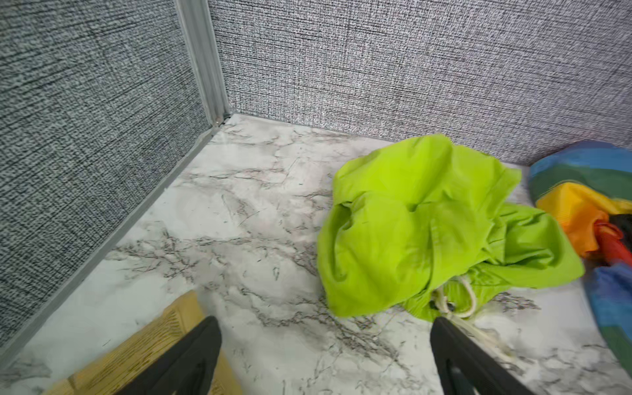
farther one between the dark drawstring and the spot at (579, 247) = dark drawstring not visible
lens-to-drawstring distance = 9.6 inches
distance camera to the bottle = bottle not found
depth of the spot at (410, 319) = 10.3 inches
